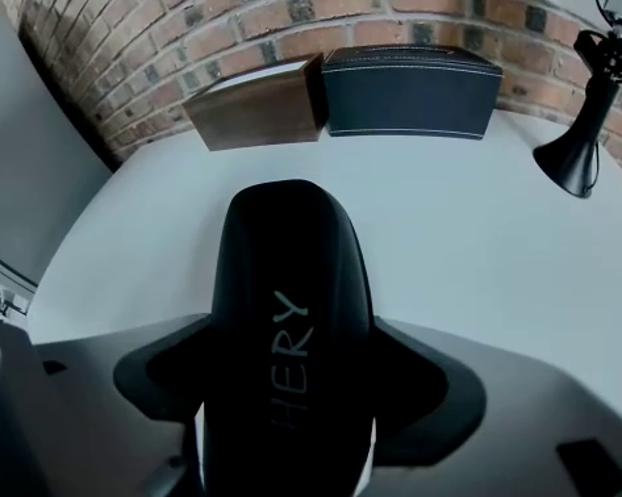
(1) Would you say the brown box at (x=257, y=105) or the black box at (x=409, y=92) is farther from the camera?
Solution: The brown box
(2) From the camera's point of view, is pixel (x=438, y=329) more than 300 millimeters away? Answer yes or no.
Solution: No
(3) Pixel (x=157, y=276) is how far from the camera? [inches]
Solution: 7.6 inches
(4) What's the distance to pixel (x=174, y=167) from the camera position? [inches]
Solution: 12.3 inches
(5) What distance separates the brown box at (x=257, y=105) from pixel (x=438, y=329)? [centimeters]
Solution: 30.3 centimeters
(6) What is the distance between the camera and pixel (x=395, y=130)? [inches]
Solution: 8.6 inches
